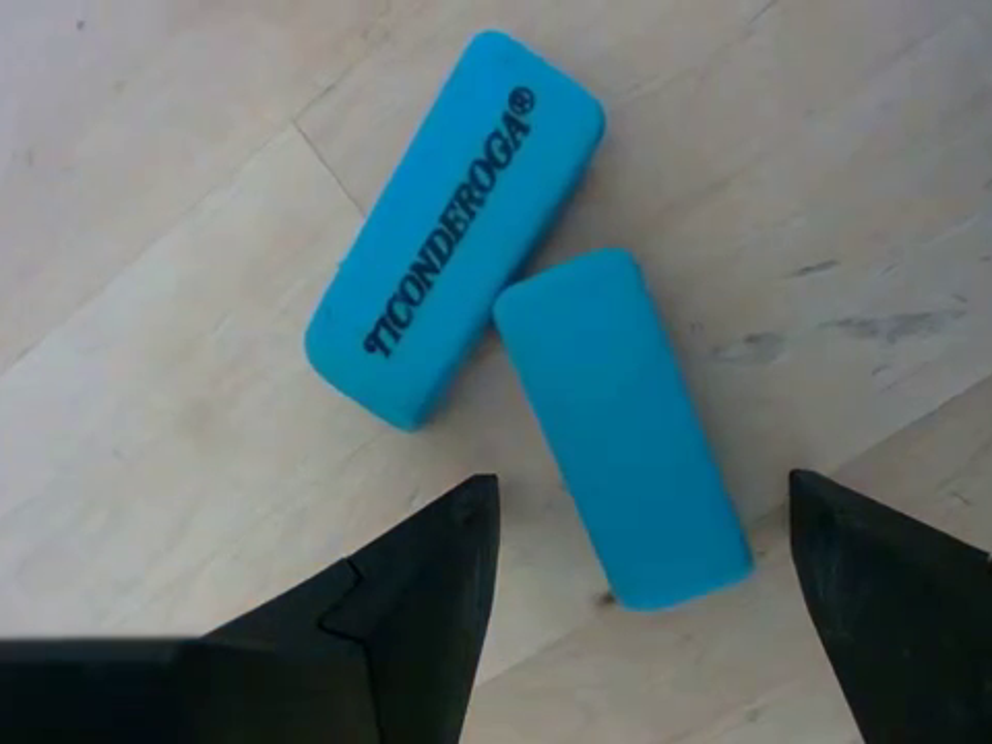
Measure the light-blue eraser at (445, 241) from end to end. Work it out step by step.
Actual size: about 5.2 cm
Opposite edges: (352, 398), (551, 66)
Size in the image = sqrt((551 - 352)^2 + (398 - 66)^2) = 387 px
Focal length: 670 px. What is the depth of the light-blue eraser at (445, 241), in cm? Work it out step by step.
Depth = focal length * actual size / size in the image = 670 * 5.2 / 387 = 9.0 cm
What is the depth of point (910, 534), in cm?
8.1
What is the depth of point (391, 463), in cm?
10.7
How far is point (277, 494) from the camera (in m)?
0.109
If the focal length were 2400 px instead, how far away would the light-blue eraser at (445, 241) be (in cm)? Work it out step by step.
Depth = focal length * actual size / size in the image = 2400 * 5.2 / 387 = 32.2 cm
